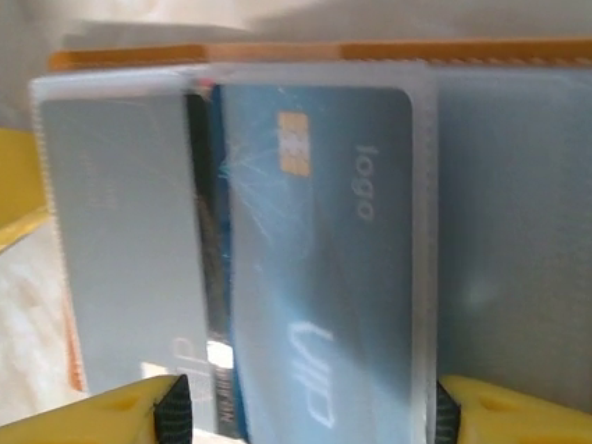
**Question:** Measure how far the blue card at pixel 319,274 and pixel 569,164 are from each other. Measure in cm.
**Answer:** 4.6 centimetres.

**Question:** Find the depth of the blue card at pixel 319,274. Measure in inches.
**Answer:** 4.0 inches.

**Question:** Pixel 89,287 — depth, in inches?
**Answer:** 5.8 inches.

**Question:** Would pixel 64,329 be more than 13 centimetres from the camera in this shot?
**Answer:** Yes.

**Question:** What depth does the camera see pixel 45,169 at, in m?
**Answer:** 0.144 metres.

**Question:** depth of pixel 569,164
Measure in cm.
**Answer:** 7.4 centimetres.

